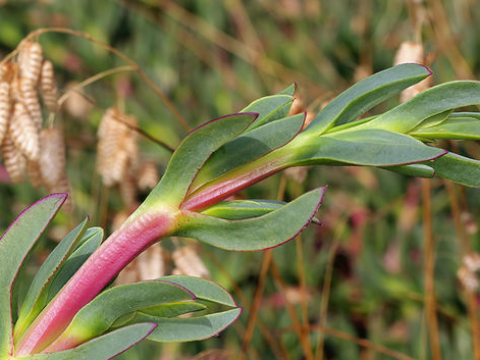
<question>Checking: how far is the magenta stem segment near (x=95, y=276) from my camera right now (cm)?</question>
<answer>Somewhere near 21.2 cm.</answer>
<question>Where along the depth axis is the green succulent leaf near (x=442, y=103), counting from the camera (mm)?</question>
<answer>226 mm, roughly.</answer>
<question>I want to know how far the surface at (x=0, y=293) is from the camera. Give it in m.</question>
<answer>0.220 m from the camera.</answer>
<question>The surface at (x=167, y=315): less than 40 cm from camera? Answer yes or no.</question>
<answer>yes</answer>
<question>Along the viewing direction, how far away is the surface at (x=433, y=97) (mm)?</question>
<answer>Close to 227 mm.</answer>
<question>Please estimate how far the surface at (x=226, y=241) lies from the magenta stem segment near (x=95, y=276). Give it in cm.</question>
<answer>I'd say 2.8 cm.</answer>
